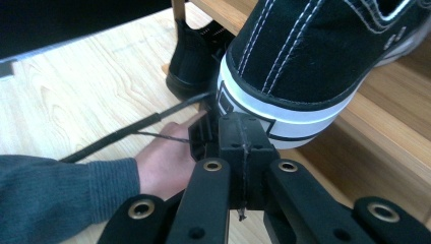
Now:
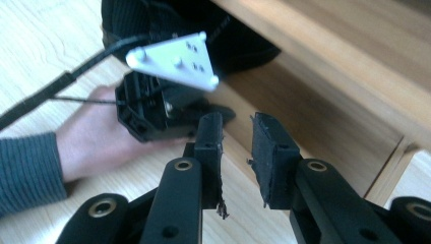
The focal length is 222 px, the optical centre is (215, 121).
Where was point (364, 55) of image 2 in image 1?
[415, 129]
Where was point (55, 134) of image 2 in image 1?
[135, 161]
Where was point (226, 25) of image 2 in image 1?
hidden
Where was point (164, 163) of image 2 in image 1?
hidden
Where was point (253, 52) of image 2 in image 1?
hidden
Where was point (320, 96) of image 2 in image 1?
[357, 142]
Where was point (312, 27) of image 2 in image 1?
[372, 104]
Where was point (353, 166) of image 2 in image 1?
hidden
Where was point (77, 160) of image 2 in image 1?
[152, 184]
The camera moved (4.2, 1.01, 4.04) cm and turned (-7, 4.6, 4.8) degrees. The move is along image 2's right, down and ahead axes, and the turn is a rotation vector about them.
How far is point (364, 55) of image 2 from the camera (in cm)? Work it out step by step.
Match in image 1: (415, 129)
Lens distortion: small
Without the rotation = (415, 129) rotated by (7, -4.6, -4.8) degrees = (385, 87)
Shift in y = 87 - 55 = 32 px
Pixels from centre = 87 - 121 = -34 px
Depth = (focal length * move down - pixels from centre * move ahead) / shift = (222 * 1.01 - (-34) * 4.04) / 32 = (224.22 - (-137.36)) / 32 = 361.58 / 32 = 11.3 cm
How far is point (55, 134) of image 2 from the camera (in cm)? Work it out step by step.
Match in image 1: (135, 161)
Lens distortion: small
Without the rotation = (135, 161) rotated by (7, -4.6, -4.8) degrees = (118, 142)
Shift in x = 118 - 55 = 63 px
Pixels from centre = 118 - 215 = -97 px
Depth = (focal length * move right - pixels from centre * move ahead) / shift = (222 * 4.2 - (-97) * 4.04) / 63 = (932.4 - (-391.88)) / 63 = 1324.28 / 63 = 21.0 cm
